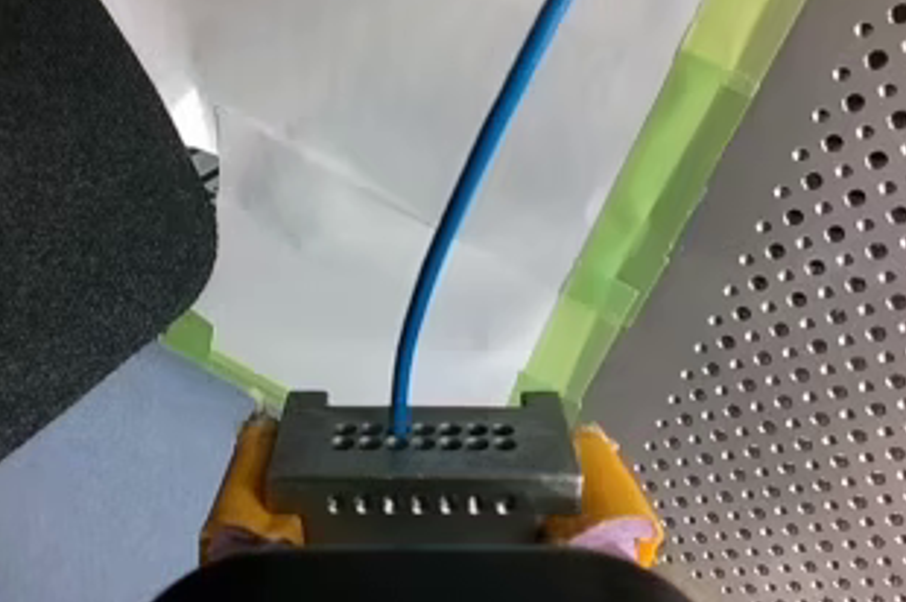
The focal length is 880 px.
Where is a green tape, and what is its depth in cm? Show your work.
Pixel: (650, 229)
Edges: (633, 155), (703, 192)
Apparent size = √((703 − 633)² + (192 − 155)²) = 79 px
Actual size ≈ 3.9 cm
Depth = focal length × actual size ÷ apparent size = 880 × 3.9 ÷ 79 = 43.4 cm
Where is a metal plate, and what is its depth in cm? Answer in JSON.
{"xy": [808, 387], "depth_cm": 46.8}
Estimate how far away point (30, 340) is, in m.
0.54
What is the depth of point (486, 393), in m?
0.58
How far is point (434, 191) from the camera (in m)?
0.53
